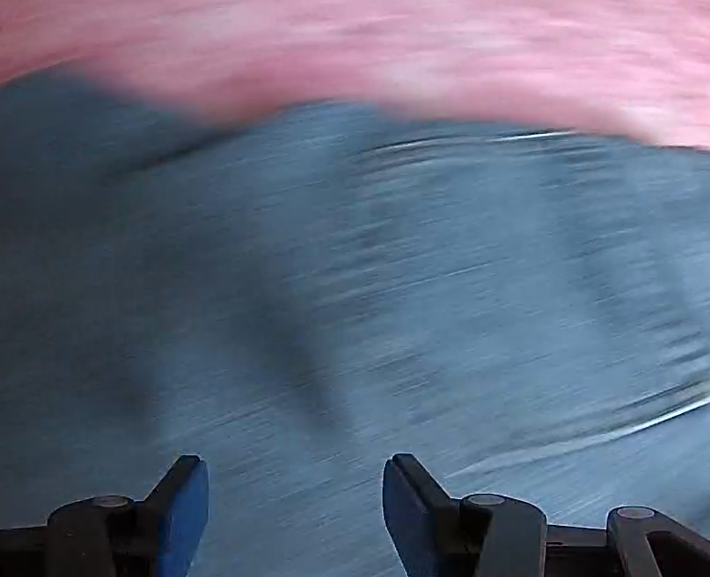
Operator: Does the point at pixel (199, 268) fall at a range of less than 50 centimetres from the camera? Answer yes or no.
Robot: Yes.
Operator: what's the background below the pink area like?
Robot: a blurry blue-grey surface
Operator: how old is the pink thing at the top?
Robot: can't tell from the photo
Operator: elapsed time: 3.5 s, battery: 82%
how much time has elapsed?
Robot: 3.5 s
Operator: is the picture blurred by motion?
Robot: yes, quite a bit
